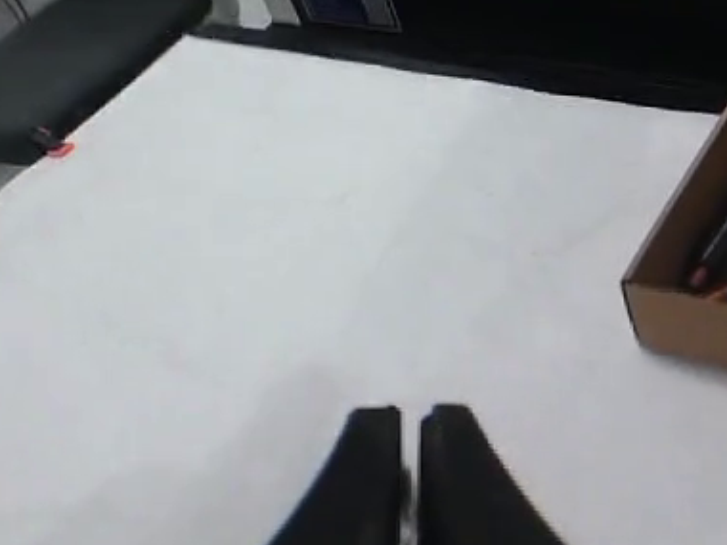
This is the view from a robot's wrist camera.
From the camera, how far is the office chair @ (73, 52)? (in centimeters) Roughly 163.0 centimeters.
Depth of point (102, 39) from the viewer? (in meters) Roughly 1.637 meters.
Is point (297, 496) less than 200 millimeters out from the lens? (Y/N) N.
